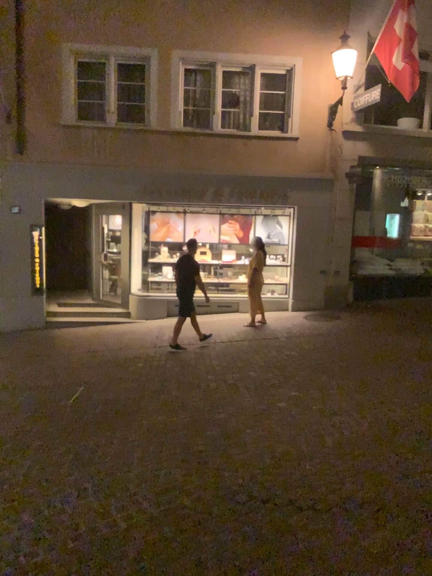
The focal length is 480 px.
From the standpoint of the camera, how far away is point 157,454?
3750 millimetres

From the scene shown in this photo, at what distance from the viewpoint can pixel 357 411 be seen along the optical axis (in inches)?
174

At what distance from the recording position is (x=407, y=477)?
10.6 ft

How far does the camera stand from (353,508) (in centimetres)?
287

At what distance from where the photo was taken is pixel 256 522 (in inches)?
110

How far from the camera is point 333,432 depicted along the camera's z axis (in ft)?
13.2

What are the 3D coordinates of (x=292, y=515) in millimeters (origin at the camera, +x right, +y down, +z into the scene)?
(455, 1374, 2834)

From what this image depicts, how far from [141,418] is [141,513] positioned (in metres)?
1.67

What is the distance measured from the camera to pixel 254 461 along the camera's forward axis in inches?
140

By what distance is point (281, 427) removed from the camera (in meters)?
4.18

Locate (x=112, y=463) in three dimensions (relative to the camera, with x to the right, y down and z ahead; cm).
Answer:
(-77, 137, 362)

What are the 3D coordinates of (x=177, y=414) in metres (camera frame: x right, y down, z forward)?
(-0.36, 1.28, 4.64)

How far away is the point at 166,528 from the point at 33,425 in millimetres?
2257

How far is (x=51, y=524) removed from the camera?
9.35 feet
